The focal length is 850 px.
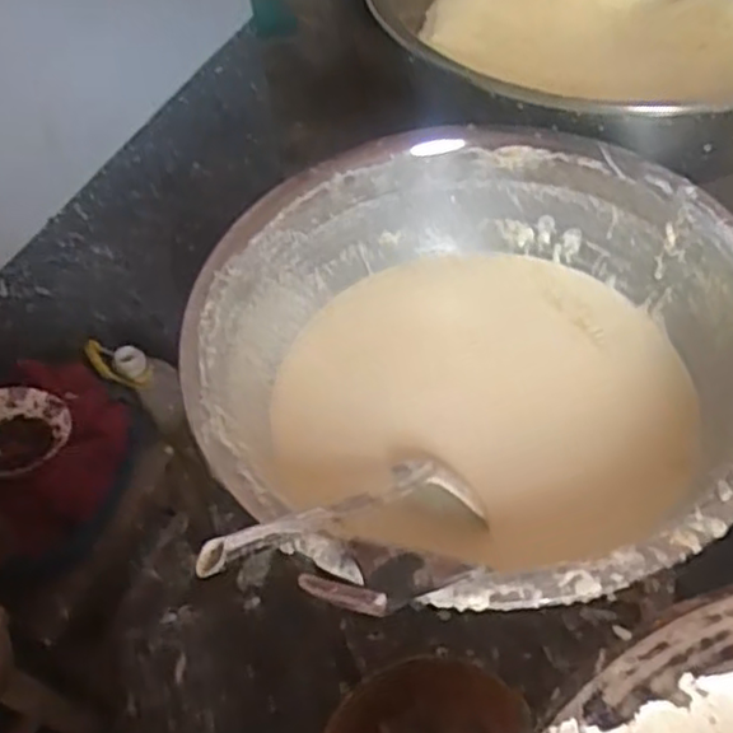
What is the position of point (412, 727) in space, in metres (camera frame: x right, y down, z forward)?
(0.058, 0.435, 1.057)

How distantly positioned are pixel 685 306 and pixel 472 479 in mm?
293

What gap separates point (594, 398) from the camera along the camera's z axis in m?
0.913

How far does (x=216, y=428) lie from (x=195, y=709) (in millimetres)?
759

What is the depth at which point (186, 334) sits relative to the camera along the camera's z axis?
0.796 metres

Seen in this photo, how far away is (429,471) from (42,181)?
68.3 centimetres

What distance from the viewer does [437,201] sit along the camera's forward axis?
39.29 inches

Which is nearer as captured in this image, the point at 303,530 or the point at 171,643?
the point at 303,530

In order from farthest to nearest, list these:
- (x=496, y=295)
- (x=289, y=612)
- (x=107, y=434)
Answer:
1. (x=289, y=612)
2. (x=107, y=434)
3. (x=496, y=295)

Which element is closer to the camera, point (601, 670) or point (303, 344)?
point (601, 670)

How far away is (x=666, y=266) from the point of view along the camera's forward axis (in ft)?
2.979

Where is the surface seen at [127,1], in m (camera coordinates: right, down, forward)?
(-0.312, -0.478, 1.087)

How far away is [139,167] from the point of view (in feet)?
4.526

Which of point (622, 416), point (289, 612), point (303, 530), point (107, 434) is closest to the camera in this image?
point (303, 530)

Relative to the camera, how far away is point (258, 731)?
1.316 metres

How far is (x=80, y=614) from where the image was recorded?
131.2cm

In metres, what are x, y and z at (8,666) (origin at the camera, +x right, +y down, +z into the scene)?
(-0.415, 0.346, 1.026)

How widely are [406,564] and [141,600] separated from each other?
0.850 m

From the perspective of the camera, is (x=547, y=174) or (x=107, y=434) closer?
(x=547, y=174)

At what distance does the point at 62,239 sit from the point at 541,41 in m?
0.770

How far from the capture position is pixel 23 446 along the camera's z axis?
1.114 meters

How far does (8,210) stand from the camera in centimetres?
105.9

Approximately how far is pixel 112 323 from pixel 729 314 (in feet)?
3.264
